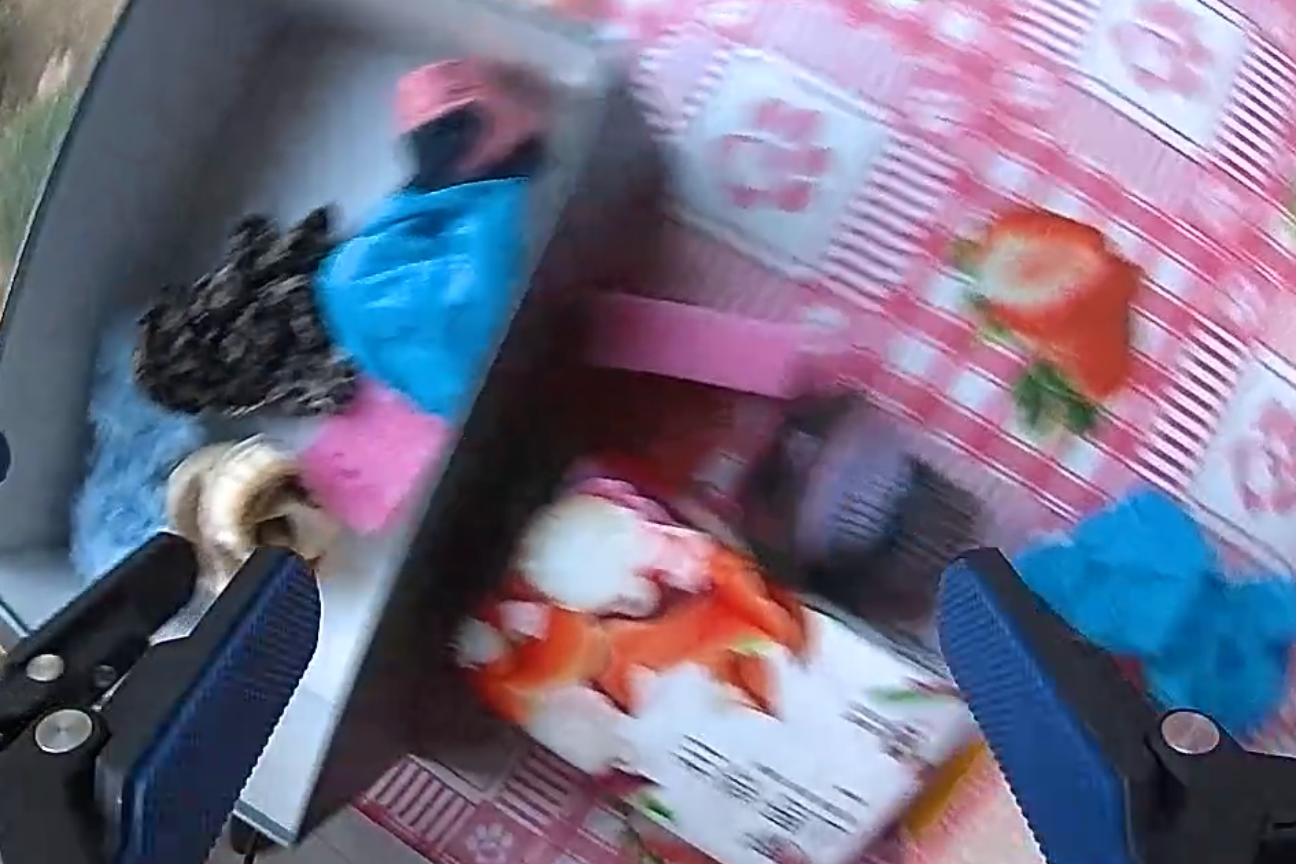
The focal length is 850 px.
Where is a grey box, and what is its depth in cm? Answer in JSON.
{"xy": [247, 67], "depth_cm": 35.3}
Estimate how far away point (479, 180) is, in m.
0.285
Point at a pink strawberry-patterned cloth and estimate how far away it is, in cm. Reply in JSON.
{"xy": [1063, 136], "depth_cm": 29.2}
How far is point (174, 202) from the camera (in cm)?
34.3
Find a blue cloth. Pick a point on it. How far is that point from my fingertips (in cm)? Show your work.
Where the fingertips would meet: pixel (633, 555), depth: about 12.9 cm
Blue cloth: pixel (414, 296), depth: about 25.7 cm
Forward = object depth - fingertip depth = 25.7 - 12.9 = 12.8 cm
Right of the fingertips: about -6.7 cm
Down from the fingertips: about -4.4 cm
Straight-line distance = sqrt(forward^2 + right^2 + down^2) = sqrt(12.8^2 + (-6.7)^2 + (-4.4)^2) = 15.1 cm
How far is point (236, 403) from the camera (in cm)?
32.6
